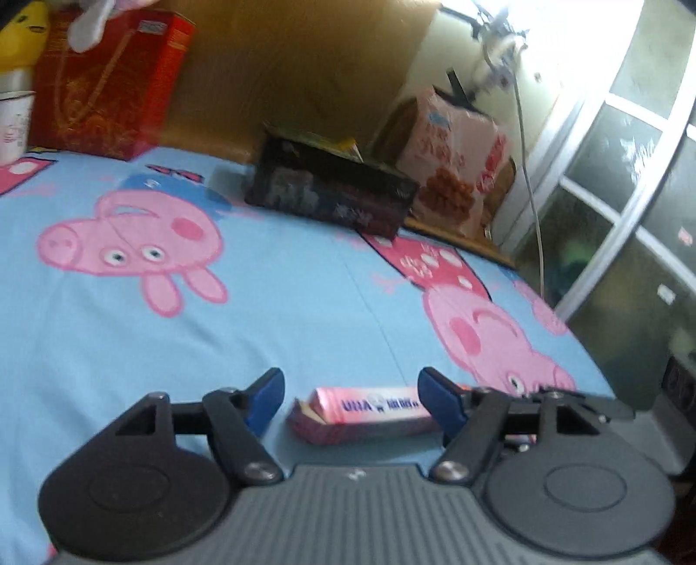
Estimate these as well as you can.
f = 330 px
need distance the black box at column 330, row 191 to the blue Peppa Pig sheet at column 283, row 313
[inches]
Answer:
7.4 inches
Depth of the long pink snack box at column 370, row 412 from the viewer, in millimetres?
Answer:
156 millimetres
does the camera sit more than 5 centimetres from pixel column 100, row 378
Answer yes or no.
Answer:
yes
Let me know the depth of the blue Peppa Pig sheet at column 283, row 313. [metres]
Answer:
0.217 metres
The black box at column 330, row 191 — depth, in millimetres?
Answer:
350 millimetres
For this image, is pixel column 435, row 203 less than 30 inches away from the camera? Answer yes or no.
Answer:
yes
